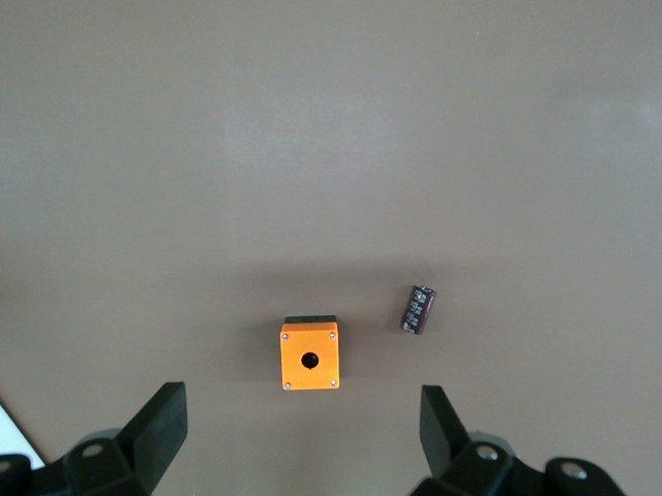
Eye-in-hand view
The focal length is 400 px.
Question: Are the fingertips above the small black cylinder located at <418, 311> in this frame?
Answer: No.

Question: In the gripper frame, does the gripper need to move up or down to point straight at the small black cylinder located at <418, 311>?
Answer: It's down.

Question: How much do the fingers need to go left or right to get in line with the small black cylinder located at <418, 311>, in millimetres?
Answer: 128 mm to the right or so.

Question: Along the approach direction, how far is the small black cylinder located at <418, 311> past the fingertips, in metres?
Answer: About 0.367 m.

